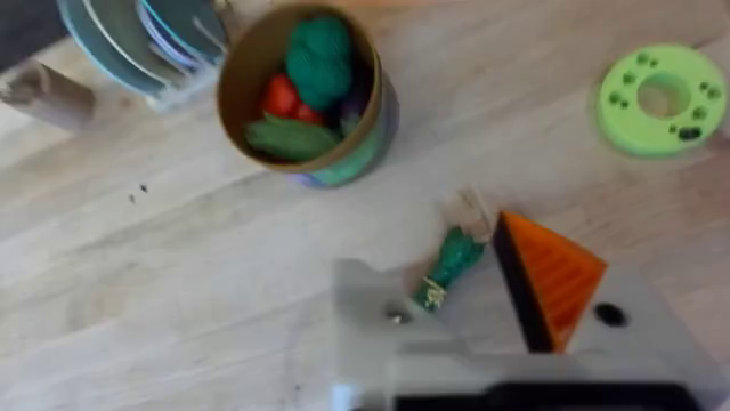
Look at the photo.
Guess how far pixel column 194, row 51 is from the lens. [centimetres] Digits only. -> 39.7
Give the depth of pixel column 62, row 392 relative to the camera. [centimetres] Digits only. -> 46.0
Depth to pixel column 24, row 298, please. [centimetres] Digits only. -> 49.8
Now determine: pixel column 616, row 69 or pixel column 42, row 220, which is farther from the camera? -> pixel column 42, row 220
In this picture, how far from the camera is pixel column 201, row 225, in centimetres? Digits only. -> 45.0
Give the 3D distance separating pixel column 42, row 220 and pixel column 24, row 298. [centimetres] Digits only. -> 9.4
does the camera sit more than 90 cm from pixel column 111, row 309 -> no
